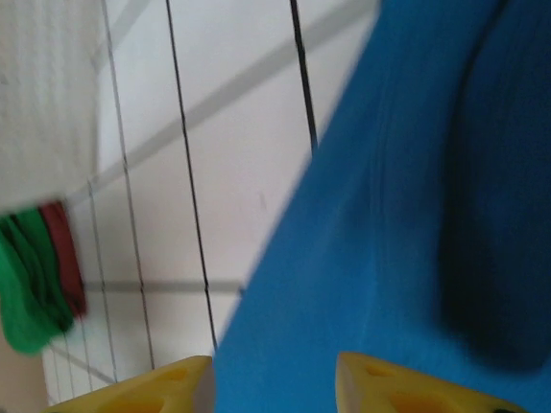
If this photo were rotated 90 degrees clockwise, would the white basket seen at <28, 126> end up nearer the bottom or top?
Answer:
top
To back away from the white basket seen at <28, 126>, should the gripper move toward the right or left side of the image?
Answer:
right
